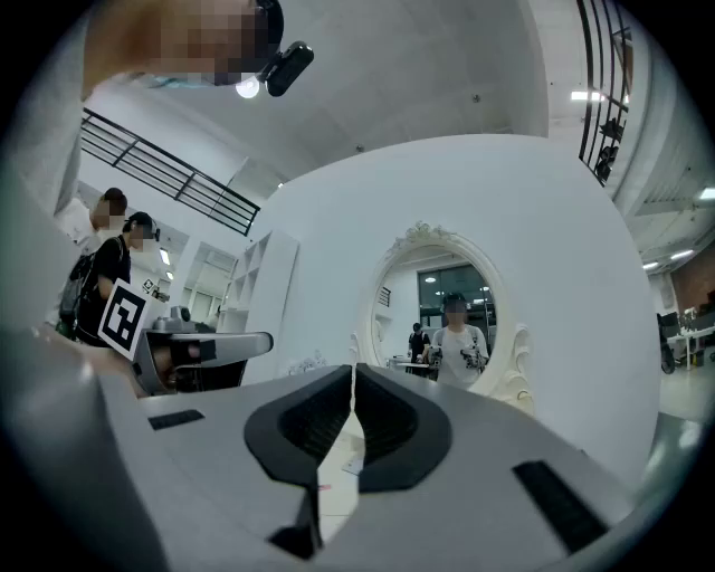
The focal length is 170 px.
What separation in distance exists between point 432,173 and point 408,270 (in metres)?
0.551

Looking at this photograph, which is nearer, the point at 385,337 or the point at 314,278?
the point at 385,337

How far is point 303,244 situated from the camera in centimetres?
127.2

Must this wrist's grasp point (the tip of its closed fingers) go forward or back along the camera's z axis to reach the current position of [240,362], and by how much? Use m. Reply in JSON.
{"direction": "forward", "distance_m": 0.060}

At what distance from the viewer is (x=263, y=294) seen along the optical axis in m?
1.053

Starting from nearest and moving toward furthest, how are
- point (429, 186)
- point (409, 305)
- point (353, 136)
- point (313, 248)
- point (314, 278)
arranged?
point (409, 305)
point (429, 186)
point (314, 278)
point (313, 248)
point (353, 136)

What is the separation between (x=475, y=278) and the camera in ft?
1.663

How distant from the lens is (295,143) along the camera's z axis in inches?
146.84

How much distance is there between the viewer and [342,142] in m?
3.829

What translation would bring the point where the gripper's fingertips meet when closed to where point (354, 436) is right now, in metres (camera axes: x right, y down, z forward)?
(-0.006, 0.438, 0.321)

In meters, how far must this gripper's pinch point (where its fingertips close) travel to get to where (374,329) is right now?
0.595

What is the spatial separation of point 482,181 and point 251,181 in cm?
514.9

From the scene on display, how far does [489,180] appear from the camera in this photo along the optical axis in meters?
0.553

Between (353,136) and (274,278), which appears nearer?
(274,278)

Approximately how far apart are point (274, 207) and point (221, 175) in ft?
7.612

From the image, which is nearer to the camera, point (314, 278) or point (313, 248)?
point (314, 278)

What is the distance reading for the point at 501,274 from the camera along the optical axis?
0.437 m

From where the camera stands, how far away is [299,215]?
1.546 meters

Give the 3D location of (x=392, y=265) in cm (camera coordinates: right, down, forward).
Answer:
(14.4, -7.3, 70.5)

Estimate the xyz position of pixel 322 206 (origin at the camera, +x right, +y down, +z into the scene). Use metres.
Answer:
(-0.303, -0.637, 1.317)

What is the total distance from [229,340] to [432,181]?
37.59 inches

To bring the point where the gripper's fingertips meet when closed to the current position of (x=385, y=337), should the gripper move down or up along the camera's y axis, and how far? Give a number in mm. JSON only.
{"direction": "down", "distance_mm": 168}

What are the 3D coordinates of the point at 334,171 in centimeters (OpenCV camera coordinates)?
(-23.9, -110.1, 148.7)

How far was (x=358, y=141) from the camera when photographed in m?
3.777

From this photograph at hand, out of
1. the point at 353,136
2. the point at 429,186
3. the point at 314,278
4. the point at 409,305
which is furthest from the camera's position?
the point at 353,136

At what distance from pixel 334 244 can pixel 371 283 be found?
42.1 cm

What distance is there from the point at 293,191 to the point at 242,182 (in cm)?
292.6
